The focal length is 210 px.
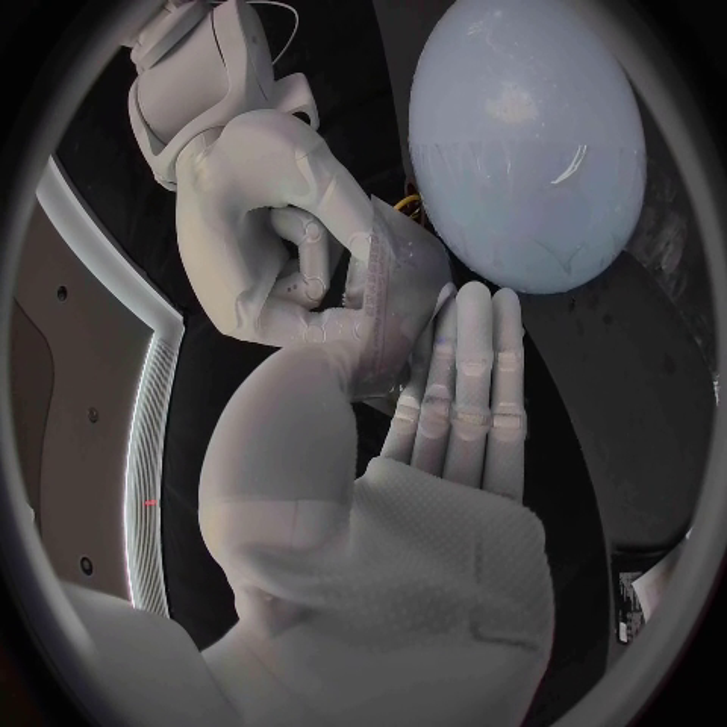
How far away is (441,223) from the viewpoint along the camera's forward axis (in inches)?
4.82

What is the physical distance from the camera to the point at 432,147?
0.088m

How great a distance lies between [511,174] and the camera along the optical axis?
64 millimetres

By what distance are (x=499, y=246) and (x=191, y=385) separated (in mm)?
1364

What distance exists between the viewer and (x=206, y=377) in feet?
2.945

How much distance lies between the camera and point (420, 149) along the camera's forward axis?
0.099 m

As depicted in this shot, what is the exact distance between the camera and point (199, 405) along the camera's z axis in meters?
0.854

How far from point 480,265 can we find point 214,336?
4.244 feet

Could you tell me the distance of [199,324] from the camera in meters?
1.091

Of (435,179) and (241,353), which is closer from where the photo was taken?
(435,179)

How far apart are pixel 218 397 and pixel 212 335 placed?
1.205ft

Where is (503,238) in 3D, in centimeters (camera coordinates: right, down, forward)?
(7.4, -5.5, 8.8)

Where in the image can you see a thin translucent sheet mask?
(399, 296)

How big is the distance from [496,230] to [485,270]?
1.22 inches

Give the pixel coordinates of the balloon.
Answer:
(521, 144)

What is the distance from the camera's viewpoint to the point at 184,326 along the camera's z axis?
1.136 metres

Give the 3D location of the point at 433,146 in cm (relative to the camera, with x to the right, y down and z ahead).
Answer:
(3.8, -9.9, 8.7)

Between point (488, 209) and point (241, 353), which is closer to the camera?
point (488, 209)

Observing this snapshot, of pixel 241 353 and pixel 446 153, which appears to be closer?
pixel 446 153
